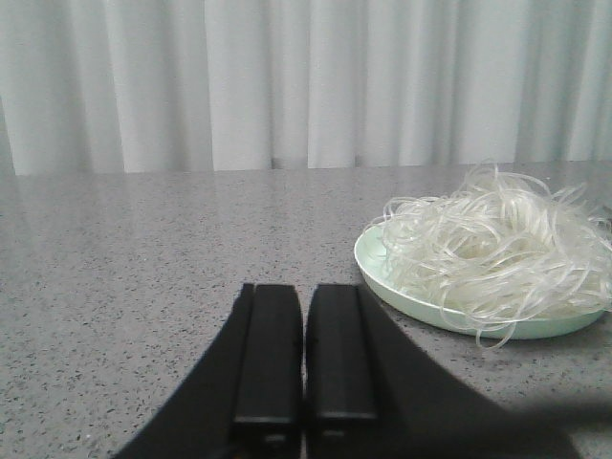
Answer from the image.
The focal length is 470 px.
The nearer to the camera, of point 404,15 and point 479,409, is point 479,409.
The nearer to the camera, of point 535,354 and point 442,138, is point 535,354.
The nearer to the camera, of point 306,171 and point 441,397, is point 441,397.
A string stretched from point 306,171 to point 479,409 would measure 65.7cm.
In this image, the depth of point 62,376 is roughly 26.4cm.
